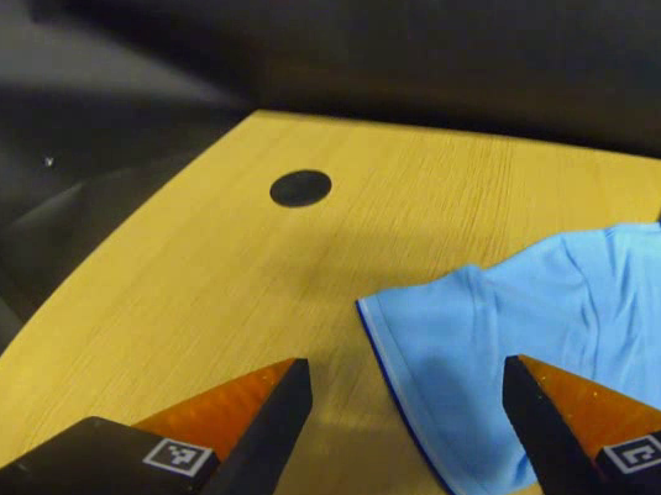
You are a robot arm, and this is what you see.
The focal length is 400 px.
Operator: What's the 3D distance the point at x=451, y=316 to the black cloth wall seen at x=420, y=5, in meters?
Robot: 0.255
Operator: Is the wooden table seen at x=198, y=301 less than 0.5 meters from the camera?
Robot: yes
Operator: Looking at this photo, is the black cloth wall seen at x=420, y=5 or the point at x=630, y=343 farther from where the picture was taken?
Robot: black cloth wall seen at x=420, y=5
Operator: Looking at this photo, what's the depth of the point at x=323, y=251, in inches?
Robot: 11.5
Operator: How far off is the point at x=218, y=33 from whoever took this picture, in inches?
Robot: 12.7
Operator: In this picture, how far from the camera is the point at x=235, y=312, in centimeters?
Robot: 25.8
